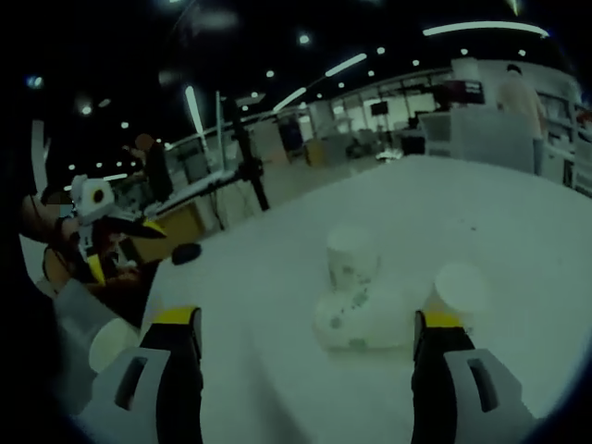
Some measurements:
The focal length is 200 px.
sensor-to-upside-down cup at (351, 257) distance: 17.9 centimetres
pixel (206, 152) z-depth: 481.7 centimetres
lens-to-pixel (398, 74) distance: 354.2 centimetres
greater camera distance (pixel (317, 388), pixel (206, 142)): Pixel (206, 142)
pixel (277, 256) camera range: 35.4 centimetres
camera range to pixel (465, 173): 50.2 centimetres
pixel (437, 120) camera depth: 124.8 centimetres
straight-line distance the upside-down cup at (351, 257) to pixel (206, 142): 589.1 centimetres
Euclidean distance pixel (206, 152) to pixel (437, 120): 548.2 centimetres
